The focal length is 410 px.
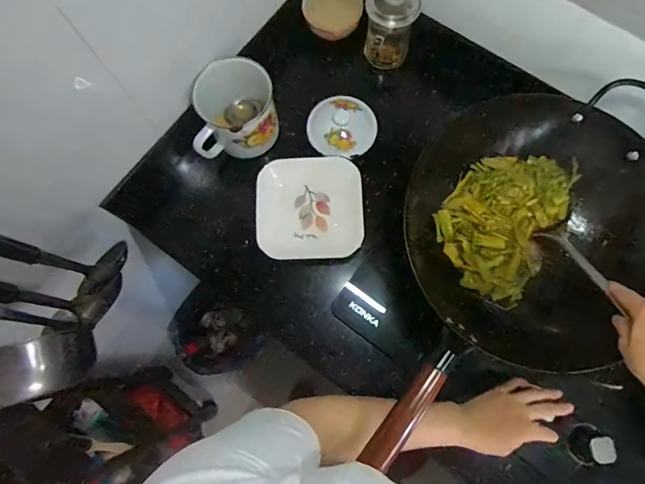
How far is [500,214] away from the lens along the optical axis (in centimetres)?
57.8

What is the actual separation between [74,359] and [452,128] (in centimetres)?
64.5

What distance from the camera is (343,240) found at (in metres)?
0.684

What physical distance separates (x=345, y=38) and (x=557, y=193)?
45.8 cm

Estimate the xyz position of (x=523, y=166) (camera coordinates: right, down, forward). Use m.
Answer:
(0.293, -0.110, 0.595)

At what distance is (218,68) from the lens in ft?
2.163

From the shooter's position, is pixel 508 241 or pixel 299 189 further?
pixel 299 189

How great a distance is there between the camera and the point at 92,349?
1.827 feet

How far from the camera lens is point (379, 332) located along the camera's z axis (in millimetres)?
654

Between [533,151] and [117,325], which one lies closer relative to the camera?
[533,151]

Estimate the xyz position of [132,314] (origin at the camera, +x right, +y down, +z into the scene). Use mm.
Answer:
(-401, 152, 866)

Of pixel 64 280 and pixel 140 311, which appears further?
pixel 140 311

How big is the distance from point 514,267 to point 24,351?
0.639 meters

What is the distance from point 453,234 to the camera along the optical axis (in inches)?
23.06

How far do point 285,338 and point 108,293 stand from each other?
0.882 feet

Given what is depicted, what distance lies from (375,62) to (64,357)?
0.661 m

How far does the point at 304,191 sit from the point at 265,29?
0.301 m

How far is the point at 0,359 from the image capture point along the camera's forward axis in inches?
18.04

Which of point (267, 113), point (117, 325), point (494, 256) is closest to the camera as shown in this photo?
point (494, 256)

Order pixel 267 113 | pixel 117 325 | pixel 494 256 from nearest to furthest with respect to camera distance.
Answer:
pixel 494 256
pixel 267 113
pixel 117 325

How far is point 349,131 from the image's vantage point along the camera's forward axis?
0.708 m

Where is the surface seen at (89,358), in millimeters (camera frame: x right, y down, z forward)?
(-312, 156, 552)

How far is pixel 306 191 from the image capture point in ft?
2.323
